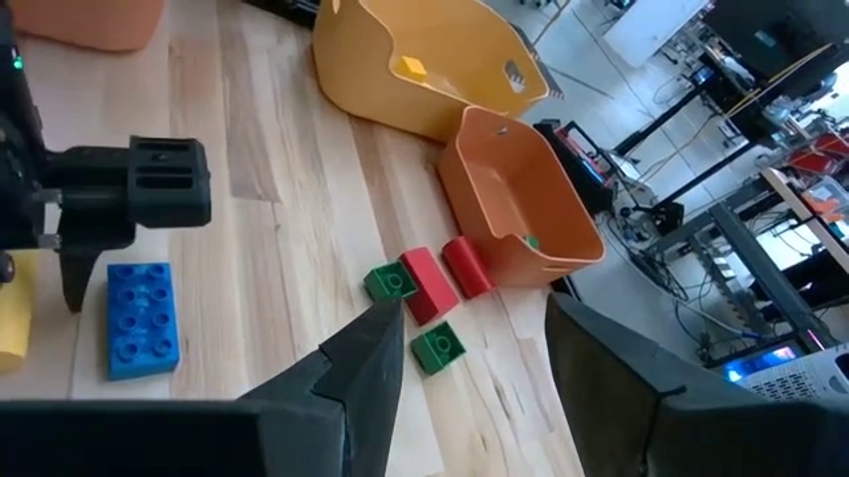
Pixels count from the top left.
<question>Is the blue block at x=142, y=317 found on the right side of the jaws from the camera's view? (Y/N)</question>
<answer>N</answer>
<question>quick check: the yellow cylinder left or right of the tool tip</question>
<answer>Left</answer>
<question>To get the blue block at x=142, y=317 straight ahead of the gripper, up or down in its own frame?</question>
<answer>Down</answer>
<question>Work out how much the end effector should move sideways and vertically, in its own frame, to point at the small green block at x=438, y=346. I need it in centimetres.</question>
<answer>Left 0.6 centimetres, down 14.7 centimetres</answer>
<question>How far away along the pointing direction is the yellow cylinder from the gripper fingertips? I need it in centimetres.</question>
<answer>Roughly 10.0 centimetres</answer>
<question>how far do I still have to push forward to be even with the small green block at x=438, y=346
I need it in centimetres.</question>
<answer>Roughly 19.9 centimetres</answer>
